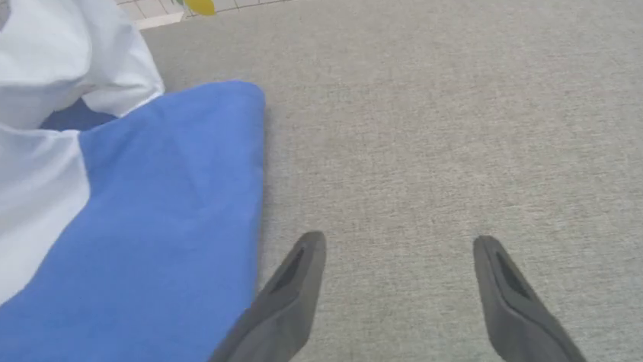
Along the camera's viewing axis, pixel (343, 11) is thirty-one centimetres out.
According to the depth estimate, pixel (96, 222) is twenty centimetres from the camera.
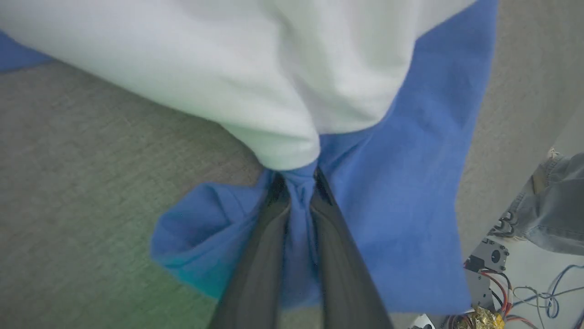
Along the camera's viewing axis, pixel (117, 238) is eight centimetres out.
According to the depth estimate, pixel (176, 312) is nine centimetres from the camera.
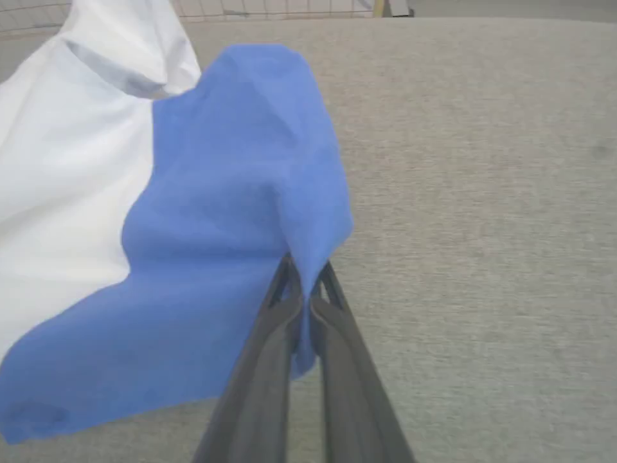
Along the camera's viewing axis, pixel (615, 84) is twenty-three centimetres out.
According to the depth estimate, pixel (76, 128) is sixteen centimetres from the camera.
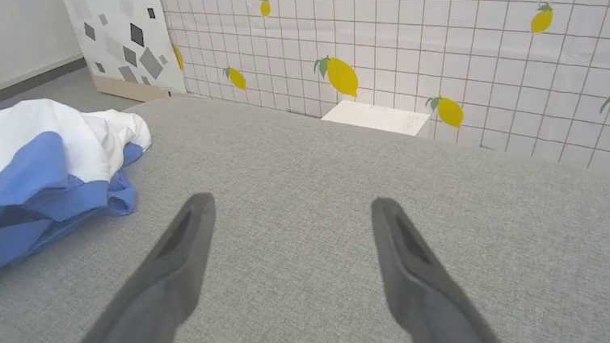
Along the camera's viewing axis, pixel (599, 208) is twenty-eight centimetres out.
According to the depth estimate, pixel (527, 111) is seventy-nine centimetres from the camera.
